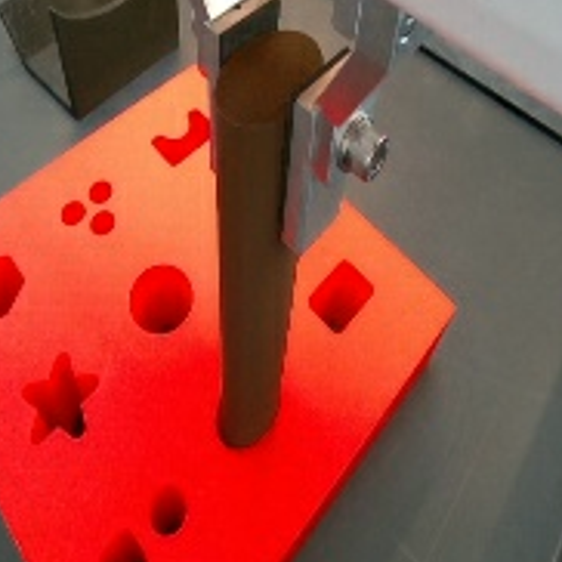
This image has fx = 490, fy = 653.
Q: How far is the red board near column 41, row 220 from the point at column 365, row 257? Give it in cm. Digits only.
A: 19.2
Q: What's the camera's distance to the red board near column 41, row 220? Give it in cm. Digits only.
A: 27.5
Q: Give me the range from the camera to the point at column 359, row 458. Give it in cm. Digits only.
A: 26.0
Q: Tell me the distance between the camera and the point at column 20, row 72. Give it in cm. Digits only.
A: 41.3
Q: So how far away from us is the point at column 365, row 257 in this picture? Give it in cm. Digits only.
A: 28.9
